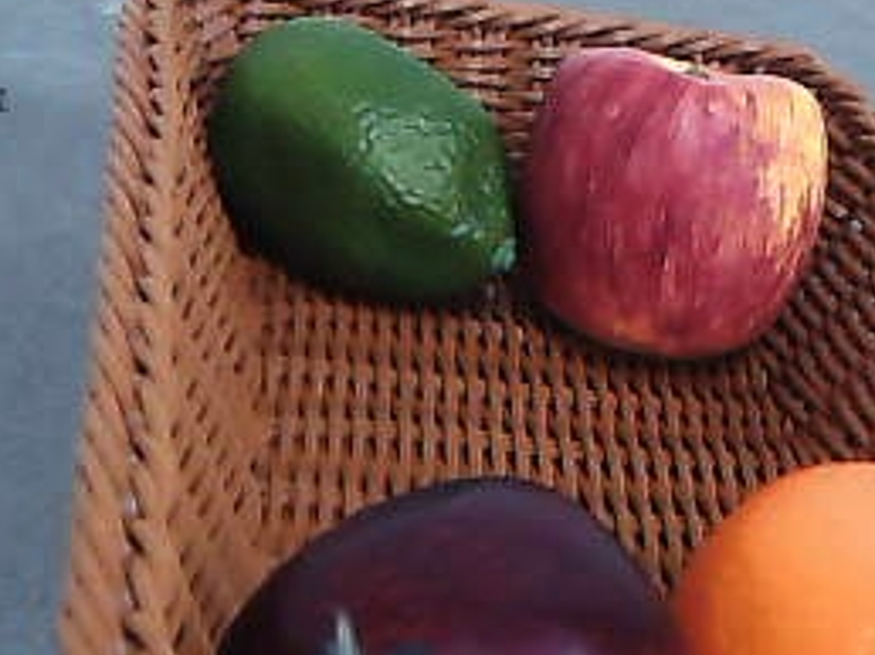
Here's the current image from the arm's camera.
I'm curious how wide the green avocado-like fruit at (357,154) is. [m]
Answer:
0.081 m.
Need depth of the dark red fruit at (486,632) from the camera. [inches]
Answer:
8.0 in.
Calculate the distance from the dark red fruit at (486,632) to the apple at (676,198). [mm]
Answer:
159 mm.
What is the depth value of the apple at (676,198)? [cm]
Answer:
33.8 cm.
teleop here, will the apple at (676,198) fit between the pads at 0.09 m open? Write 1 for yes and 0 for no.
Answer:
1
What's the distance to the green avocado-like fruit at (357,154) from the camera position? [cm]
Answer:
34.8 cm.
